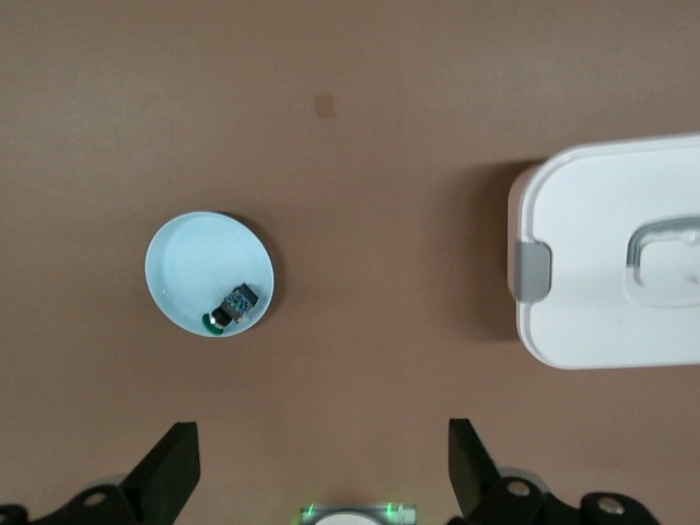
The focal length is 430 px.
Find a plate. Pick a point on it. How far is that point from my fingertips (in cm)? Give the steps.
Where the fingertips would meet: at (326, 427), depth ≈ 16.4 cm
Plate: at (187, 263), depth ≈ 61.2 cm
Forward = object depth - fingertip depth = 61.2 - 16.4 = 44.8 cm
Right of the fingertips ≈ -23.0 cm
Down from the fingertips ≈ -6.8 cm
Total distance = sqrt(forward^2 + right^2 + down^2) = sqrt(44.8^2 + (-23.0)^2 + (-6.8)^2) = 50.8 cm
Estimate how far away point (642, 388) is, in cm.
63.0
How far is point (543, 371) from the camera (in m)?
0.632
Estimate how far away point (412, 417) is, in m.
0.666
